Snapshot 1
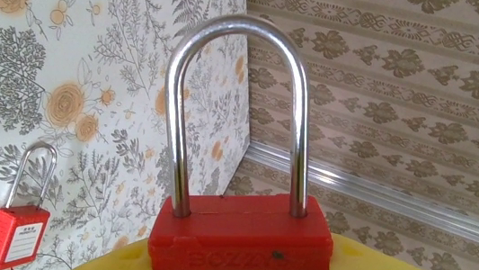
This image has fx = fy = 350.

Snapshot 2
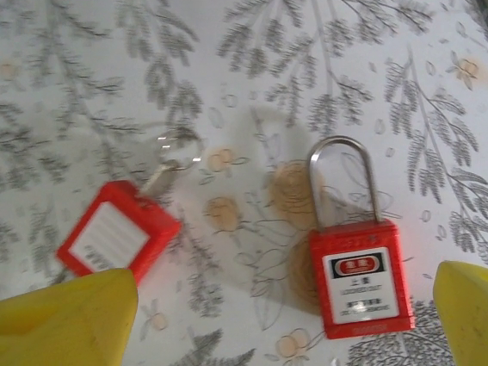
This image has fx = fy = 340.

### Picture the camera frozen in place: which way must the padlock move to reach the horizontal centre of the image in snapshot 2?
left

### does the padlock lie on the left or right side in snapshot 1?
left

